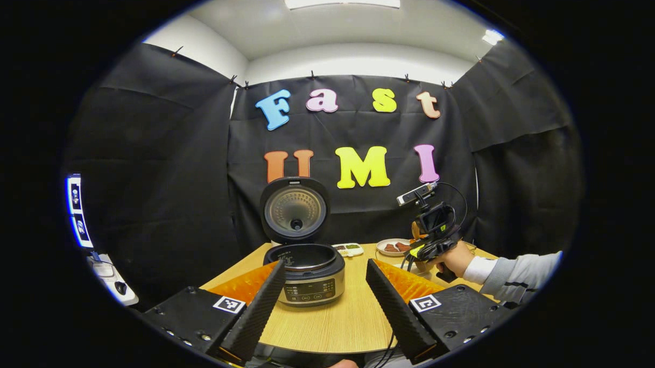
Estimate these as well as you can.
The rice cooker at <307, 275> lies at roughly 0.337 metres from the camera.
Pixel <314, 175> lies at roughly 1.017 metres from the camera.
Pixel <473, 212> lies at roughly 0.837 metres from the camera.
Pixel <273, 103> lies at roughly 1.047 metres from the camera.
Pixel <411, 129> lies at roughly 1.000 metres from the camera.
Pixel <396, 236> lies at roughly 0.971 metres from the camera.
